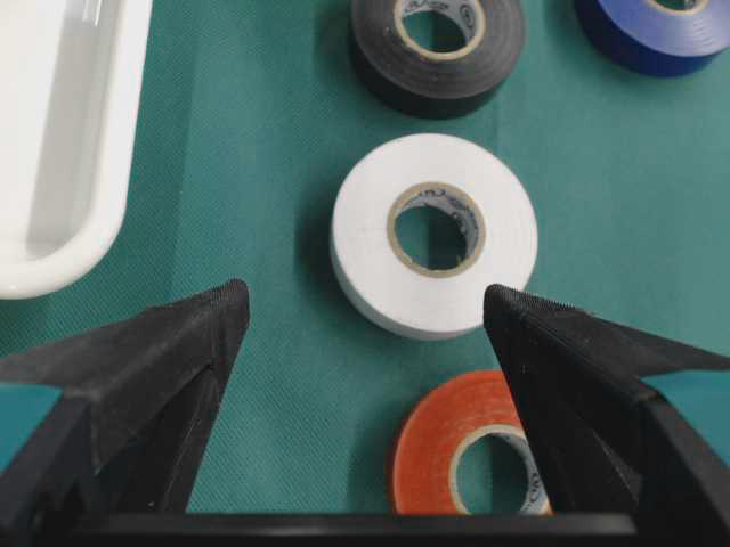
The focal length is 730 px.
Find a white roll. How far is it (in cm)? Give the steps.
Location: (441, 171)
Endpoints: (352, 303), (506, 167)
Span in pixels = sqrt((506 - 352)^2 + (303 - 167)^2) = 205 px
Physical span: about 7.8 cm
Depth = focal length * physical span / span in pixels = 730 * 7.8 / 205 = 27.8 cm
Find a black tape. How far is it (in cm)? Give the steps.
Location: (422, 86)
Endpoints: (354, 59), (517, 59)
Span in pixels = 517 - 354 = 163 px
Physical span: about 6.5 cm
Depth = focal length * physical span / span in pixels = 730 * 6.5 / 163 = 29.1 cm
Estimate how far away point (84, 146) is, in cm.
27.1
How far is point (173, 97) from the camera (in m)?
0.284
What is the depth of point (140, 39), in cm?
24.2
